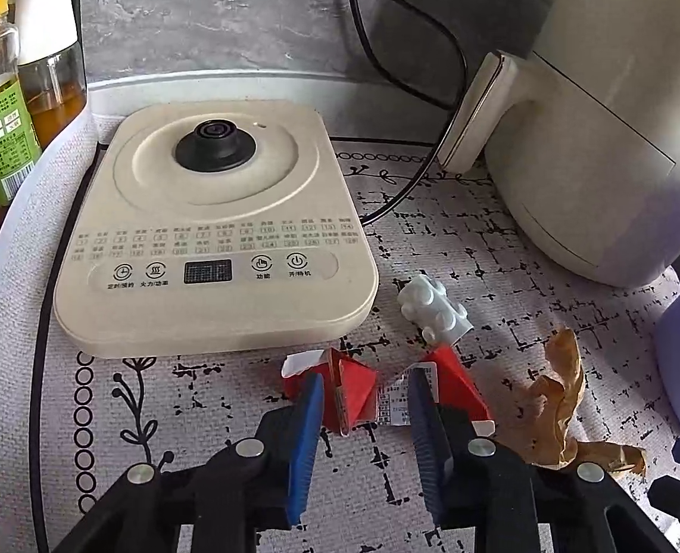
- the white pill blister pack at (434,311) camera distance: 7.5 inches.
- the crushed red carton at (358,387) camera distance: 6.0 inches.
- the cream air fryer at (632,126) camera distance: 6.6 inches.
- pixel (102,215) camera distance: 7.1 inches.
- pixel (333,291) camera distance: 6.9 inches.
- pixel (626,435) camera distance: 7.0 inches.
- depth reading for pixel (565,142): 8.6 inches.
